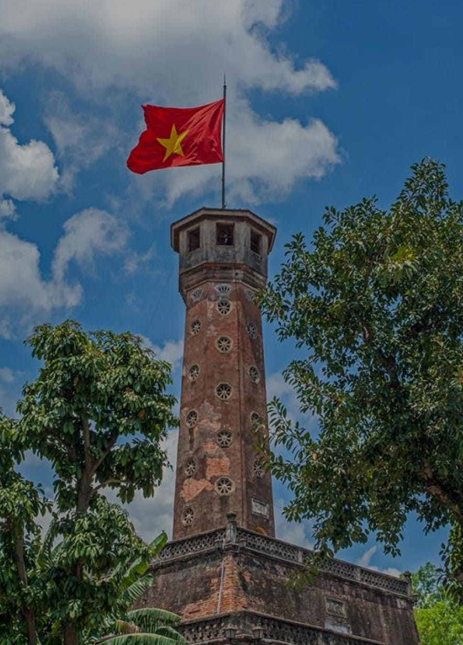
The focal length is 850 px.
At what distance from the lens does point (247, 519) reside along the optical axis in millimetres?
27518

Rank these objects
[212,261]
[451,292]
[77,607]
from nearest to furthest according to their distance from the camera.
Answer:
[77,607] → [451,292] → [212,261]

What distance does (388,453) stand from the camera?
14612mm

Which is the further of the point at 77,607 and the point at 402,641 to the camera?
the point at 402,641

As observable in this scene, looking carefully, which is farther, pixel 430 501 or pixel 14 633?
pixel 430 501

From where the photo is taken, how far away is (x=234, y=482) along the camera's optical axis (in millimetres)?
28185

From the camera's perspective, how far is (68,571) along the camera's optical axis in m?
13.1

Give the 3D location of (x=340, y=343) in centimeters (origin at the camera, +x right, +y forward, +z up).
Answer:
(199, 1554, -38)

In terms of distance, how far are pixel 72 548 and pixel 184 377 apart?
18.4m

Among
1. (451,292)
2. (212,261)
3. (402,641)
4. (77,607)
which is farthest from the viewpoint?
(212,261)

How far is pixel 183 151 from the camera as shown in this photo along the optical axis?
28042mm

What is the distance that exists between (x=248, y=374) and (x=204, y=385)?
1699 mm

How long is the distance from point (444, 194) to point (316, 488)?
6.08 meters

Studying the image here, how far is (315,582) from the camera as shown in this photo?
80.7ft

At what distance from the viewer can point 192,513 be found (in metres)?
28.2

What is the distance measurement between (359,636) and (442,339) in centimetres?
1294

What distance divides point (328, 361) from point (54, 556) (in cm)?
692

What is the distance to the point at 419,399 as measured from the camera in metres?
13.8

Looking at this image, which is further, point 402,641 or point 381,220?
point 402,641

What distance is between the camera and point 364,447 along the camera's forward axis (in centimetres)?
1486

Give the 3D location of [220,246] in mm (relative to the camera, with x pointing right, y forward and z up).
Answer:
(-413, 32257, 2862)

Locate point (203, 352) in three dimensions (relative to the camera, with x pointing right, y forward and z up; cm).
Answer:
(-100, 3072, -108)

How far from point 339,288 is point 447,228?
2329 millimetres
